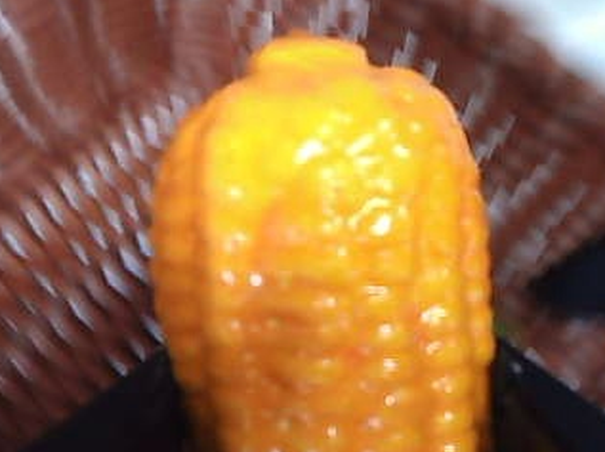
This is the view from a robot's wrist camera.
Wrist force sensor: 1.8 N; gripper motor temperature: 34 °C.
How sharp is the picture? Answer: It is blurry overall, with clear motion blur in the brown woven background.
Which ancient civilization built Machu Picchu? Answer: Machu Picchu was built by the Inca in the 15th century.
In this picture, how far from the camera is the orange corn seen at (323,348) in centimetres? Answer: 10.9 cm
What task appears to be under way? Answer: Possibly picking up or placing toy food
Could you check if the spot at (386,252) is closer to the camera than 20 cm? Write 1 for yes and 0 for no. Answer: 1
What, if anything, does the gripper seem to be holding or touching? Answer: A toy ear of corn, it seems
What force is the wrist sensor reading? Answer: The wrist force sensor reads 1.8 N.
